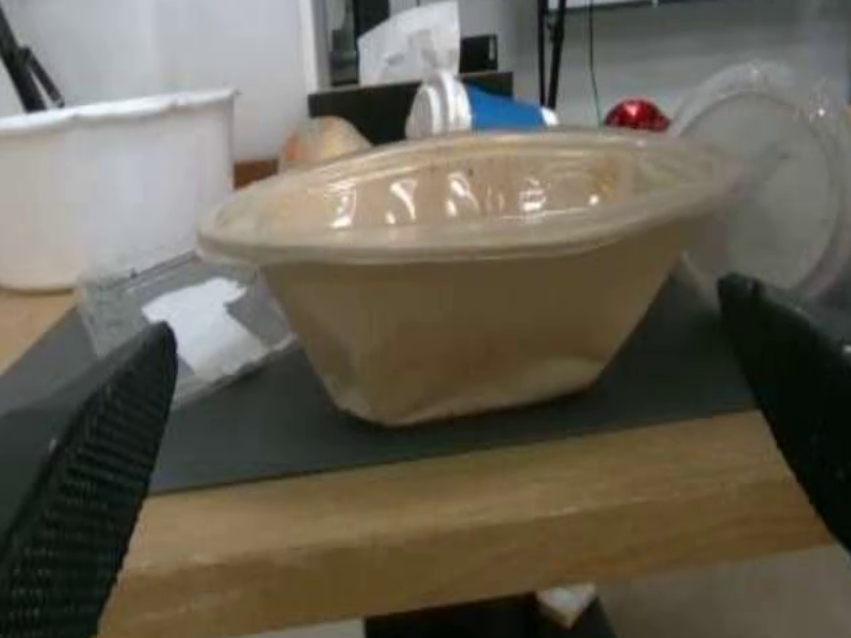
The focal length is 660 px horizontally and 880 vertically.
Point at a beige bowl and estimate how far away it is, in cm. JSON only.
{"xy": [456, 271], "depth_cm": 19.3}
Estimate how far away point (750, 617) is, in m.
1.205
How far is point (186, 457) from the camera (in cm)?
23.3
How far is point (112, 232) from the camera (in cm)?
43.3
